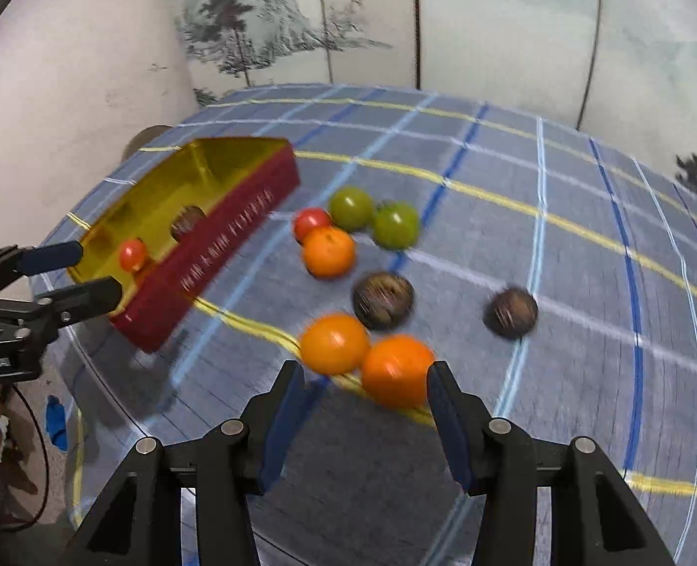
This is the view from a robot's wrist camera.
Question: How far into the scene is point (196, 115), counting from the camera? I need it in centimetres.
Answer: 59.6 centimetres

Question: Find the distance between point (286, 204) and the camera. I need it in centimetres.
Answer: 29.0 centimetres

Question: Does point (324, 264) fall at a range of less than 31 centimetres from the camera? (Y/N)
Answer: Y

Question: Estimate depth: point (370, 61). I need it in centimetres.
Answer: 85.1 centimetres

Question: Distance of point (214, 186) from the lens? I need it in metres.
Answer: 0.336 metres

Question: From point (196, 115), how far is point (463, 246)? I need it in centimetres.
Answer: 70.6 centimetres

